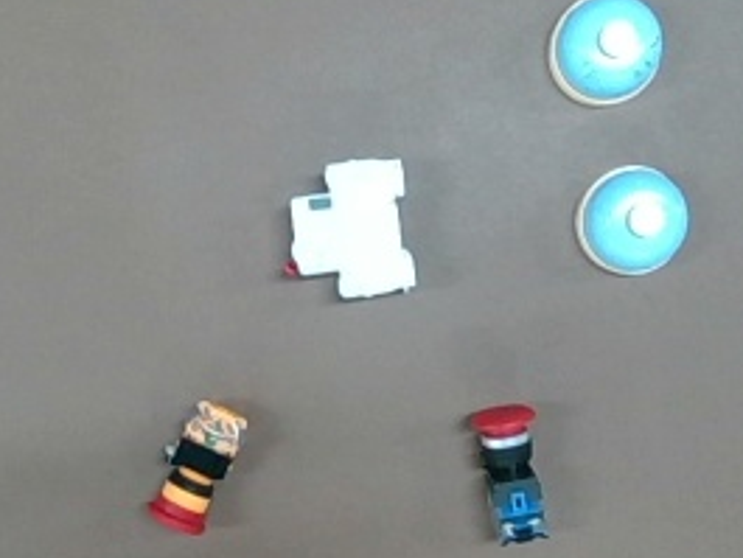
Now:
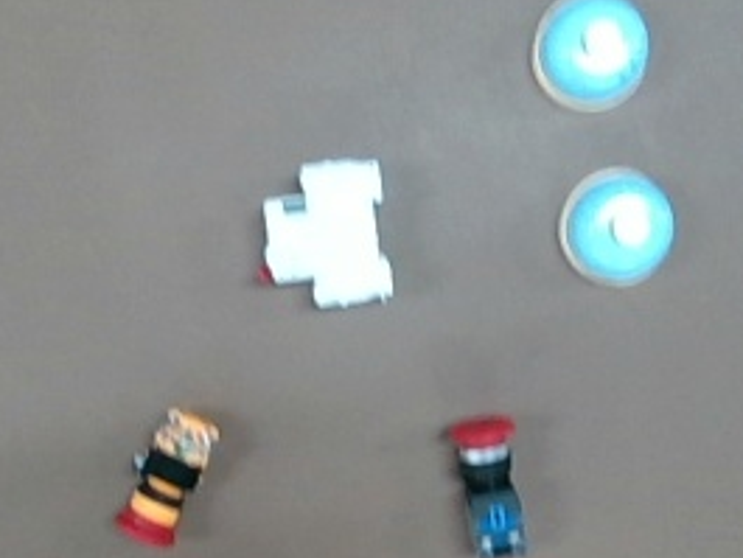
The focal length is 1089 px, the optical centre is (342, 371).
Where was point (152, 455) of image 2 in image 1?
[183, 445]
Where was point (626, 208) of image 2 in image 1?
[641, 202]
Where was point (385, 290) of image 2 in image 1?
[408, 282]
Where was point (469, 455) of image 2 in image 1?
[491, 443]
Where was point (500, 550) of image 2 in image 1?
[522, 537]
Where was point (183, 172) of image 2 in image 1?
[211, 170]
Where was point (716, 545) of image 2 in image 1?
[732, 529]
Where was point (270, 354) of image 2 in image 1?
[296, 346]
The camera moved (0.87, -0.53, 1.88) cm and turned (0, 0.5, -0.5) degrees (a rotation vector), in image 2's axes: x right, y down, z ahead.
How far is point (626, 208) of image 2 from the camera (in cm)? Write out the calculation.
Match in image 1: (641, 202)
Lens distortion: small
Without the rotation = (641, 202) rotated by (0, -0.5, 0.5) degrees = (632, 205)
Disparity in x = 632 - 626 = 6 px, too small to triangulate
Depth by eye: about 59.9 cm
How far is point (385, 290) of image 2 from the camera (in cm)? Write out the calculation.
Match in image 1: (408, 282)
Lens distortion: small
Without the rotation = (408, 282) rotated by (0, -0.5, 0.5) degrees = (399, 283)
Disparity in x = 399 - 385 = 14 px
Pixels from centre = 399 - 342 = 57 px
Depth = (focal length * move right - pixels from centre * move ahead) / disparity = (1089 * 0.87 - 57 * 1.88) / 14 = (947.43 - 107.16) / 14 = 840.27 / 14 = 60.0 cm
